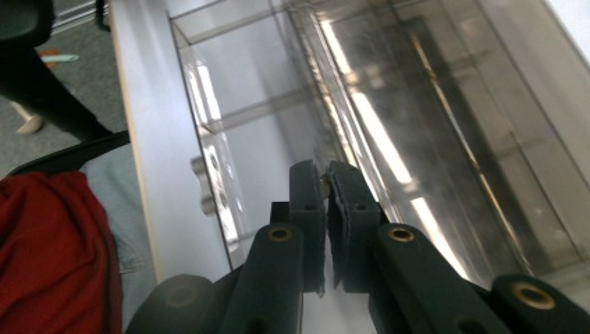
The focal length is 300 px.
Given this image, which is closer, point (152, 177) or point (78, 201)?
point (152, 177)

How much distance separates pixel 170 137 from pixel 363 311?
219 millimetres

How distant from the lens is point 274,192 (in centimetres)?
25.3

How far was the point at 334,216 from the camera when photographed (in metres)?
0.09

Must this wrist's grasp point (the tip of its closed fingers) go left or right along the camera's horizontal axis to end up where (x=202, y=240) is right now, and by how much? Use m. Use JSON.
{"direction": "left", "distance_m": 0.085}

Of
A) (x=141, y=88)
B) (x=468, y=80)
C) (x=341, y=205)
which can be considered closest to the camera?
(x=341, y=205)

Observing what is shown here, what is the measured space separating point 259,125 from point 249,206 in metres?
0.07

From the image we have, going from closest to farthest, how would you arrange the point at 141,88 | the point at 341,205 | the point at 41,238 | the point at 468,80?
the point at 341,205
the point at 468,80
the point at 141,88
the point at 41,238

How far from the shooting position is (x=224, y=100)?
277mm

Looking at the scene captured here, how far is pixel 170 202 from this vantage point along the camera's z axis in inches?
10.25

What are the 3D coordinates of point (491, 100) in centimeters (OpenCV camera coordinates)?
(16.2, -5.4, 24.6)

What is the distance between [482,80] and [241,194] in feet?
0.73

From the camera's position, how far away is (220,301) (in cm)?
5.6

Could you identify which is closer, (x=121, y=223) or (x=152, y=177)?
(x=152, y=177)

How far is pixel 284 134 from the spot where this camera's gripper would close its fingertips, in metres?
0.16

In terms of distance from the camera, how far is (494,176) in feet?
0.77

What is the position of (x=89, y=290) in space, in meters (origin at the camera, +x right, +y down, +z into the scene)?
(-0.220, 0.133, 0.323)

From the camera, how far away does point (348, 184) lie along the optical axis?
0.295ft

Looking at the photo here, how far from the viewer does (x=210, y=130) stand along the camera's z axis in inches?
10.70

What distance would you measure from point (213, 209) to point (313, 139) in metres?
0.12

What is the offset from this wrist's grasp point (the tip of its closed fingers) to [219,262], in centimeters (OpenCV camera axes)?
(-7.0, 7.1, 13.3)

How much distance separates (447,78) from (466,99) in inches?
0.94

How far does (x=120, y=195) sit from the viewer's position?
0.37 metres

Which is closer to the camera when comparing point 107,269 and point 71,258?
point 71,258

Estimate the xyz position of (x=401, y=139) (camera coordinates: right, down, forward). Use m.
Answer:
(0.088, -0.022, 0.250)

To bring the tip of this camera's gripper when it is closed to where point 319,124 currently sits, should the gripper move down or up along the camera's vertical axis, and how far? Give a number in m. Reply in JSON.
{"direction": "up", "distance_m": 0.043}

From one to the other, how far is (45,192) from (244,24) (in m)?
0.30
